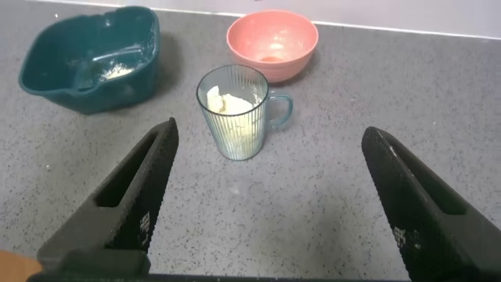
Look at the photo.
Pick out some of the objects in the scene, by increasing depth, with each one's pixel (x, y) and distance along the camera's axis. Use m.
- white powder: [239, 135], 0.309 m
- clear glass mug: [239, 137], 0.313 m
- pink bowl: [279, 45], 0.474 m
- teal square bowl: [107, 61], 0.495 m

